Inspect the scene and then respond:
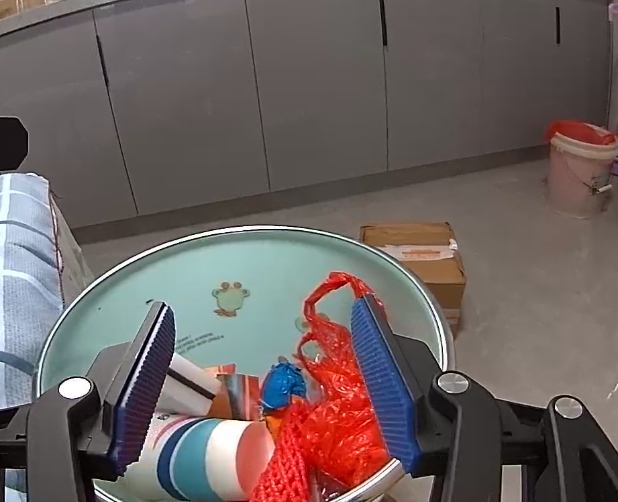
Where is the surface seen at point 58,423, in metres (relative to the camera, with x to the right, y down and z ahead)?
(-0.046, 0.035, 0.063)

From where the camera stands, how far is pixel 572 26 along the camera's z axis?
4.084ft

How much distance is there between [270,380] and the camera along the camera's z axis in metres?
0.29

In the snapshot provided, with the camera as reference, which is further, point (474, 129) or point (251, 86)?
point (474, 129)

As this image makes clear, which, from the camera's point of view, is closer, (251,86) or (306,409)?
(306,409)

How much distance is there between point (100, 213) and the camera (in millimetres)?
1172

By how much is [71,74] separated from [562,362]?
1403mm

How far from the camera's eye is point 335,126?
1230 millimetres

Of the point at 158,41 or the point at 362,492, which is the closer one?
the point at 362,492

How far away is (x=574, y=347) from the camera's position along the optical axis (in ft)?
2.47

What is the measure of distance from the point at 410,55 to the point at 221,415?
47.79 inches

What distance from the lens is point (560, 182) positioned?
45.69 inches

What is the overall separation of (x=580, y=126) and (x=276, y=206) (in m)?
1.07

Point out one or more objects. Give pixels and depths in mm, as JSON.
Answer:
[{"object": "crumpled red plastic bag", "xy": [337, 407], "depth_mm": 220}, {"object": "cup", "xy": [196, 462], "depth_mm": 212}]

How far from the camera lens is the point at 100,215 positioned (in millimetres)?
1176

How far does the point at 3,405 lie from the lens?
6.12 inches

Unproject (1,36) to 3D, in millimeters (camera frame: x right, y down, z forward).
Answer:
(-849, -582, 801)

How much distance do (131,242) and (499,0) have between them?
1.49m
